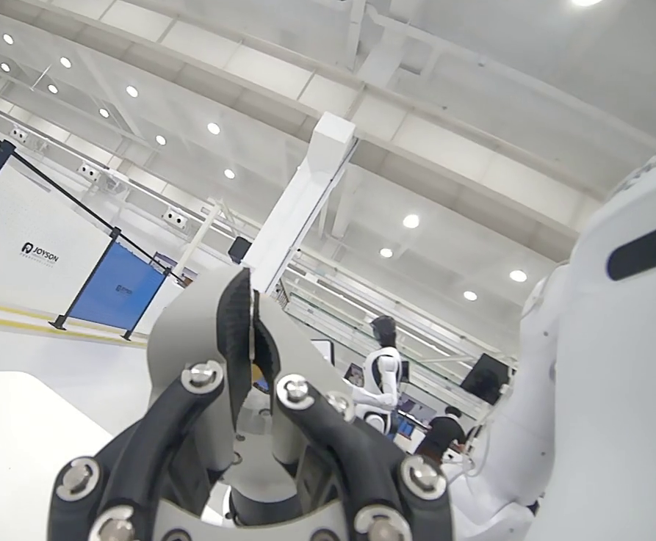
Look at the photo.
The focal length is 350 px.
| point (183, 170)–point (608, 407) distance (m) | 9.05 |
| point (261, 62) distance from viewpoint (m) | 6.70 |
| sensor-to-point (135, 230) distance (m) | 7.65 |
